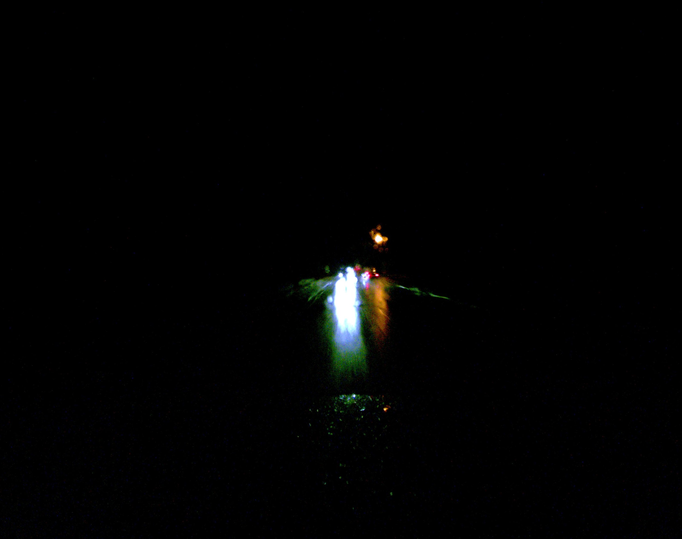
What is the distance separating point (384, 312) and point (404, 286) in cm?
1132

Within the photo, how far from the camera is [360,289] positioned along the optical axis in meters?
19.4

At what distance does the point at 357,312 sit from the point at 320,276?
95.9 ft

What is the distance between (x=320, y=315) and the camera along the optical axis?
913 centimetres

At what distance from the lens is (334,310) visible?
10.1 meters

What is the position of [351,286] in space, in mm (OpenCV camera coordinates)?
(849, 1361, 22478)

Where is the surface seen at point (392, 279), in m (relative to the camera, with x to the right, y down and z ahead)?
(6.07, 0.94, 28.75)

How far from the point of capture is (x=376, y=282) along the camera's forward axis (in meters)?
25.0

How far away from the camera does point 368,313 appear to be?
30.1 feet

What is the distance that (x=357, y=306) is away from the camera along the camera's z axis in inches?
432

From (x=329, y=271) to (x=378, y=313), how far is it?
45732 mm

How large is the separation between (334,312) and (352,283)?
16965 mm

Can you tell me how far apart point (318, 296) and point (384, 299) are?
4.33m

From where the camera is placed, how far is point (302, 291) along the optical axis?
1778 centimetres

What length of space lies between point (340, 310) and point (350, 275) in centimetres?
2962

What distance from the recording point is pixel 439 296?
12.6 metres

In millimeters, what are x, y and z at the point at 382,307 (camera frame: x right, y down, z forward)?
(1725, 1513, 10183)

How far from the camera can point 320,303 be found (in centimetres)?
1231
